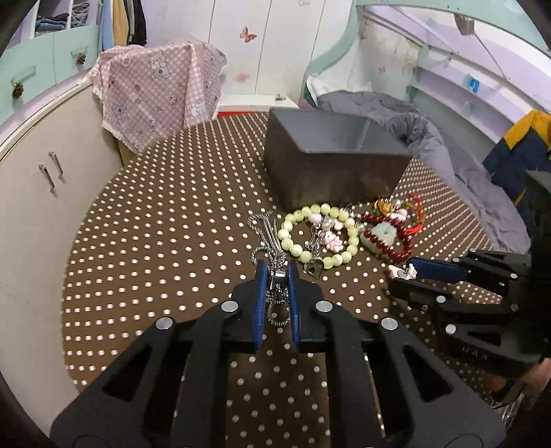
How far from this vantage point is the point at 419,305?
0.115 m

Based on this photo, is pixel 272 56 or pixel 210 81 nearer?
pixel 210 81

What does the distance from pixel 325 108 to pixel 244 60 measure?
2.283 feet

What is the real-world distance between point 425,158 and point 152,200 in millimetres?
951

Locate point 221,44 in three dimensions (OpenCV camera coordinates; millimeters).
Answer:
(-385, -1181, 1111)

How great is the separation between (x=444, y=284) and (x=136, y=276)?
0.271 meters

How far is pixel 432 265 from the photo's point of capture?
5.51 inches

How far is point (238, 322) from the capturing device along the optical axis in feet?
0.224

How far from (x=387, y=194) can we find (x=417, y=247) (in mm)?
72

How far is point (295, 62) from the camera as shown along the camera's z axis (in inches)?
52.16

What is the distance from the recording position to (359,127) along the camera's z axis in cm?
25.0

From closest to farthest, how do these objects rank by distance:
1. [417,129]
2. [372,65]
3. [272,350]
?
1. [272,350]
2. [417,129]
3. [372,65]

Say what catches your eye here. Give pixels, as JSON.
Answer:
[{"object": "pale green bead bracelet", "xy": [319, 238]}, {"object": "silver metal chain necklace", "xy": [269, 238]}]

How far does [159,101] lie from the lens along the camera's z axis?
0.717 metres

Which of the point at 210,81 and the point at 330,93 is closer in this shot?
the point at 210,81

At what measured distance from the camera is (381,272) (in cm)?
16.2

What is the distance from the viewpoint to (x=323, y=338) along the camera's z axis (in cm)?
6.1

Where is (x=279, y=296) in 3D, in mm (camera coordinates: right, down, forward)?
(2, 48, 116)
